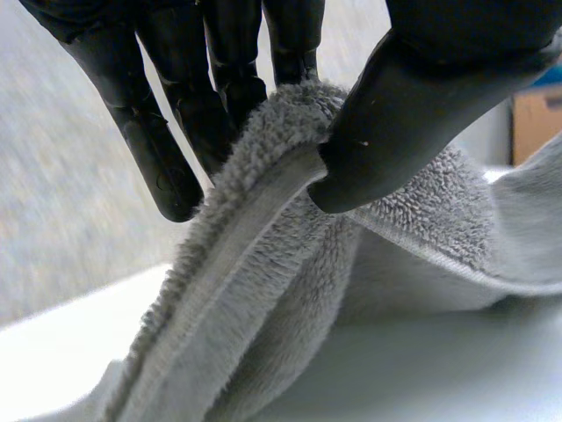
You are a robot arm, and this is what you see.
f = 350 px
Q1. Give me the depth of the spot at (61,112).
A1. Approximately 52.0 cm

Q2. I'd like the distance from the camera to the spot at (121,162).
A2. Approximately 57.4 cm

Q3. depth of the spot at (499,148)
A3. Approximately 123.9 cm

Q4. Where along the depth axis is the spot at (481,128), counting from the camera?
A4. Approximately 115.7 cm

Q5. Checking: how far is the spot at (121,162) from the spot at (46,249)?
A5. Approximately 17.7 cm

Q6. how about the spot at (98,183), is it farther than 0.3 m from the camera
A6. Yes

